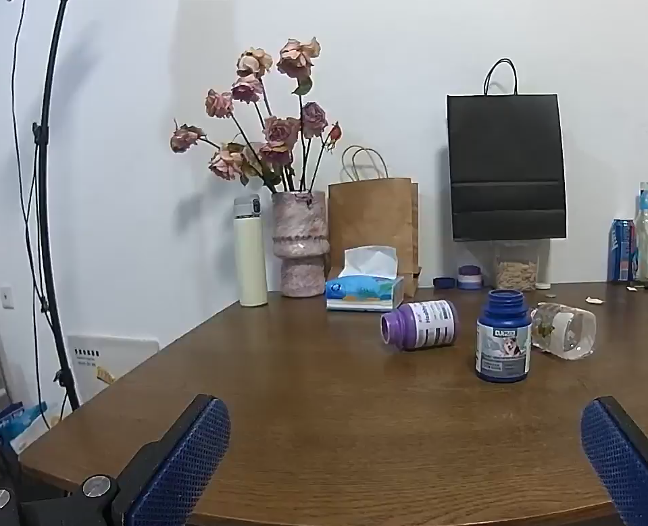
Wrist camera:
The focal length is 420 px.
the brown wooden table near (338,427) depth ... 365 mm
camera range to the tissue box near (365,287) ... 772 mm
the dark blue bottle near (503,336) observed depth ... 409 mm
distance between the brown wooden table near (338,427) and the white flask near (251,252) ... 557 mm
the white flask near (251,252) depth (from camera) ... 868 mm
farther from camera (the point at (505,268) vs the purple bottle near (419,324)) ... the point at (505,268)
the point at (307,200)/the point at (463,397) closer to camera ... the point at (463,397)
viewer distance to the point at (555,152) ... 756 mm
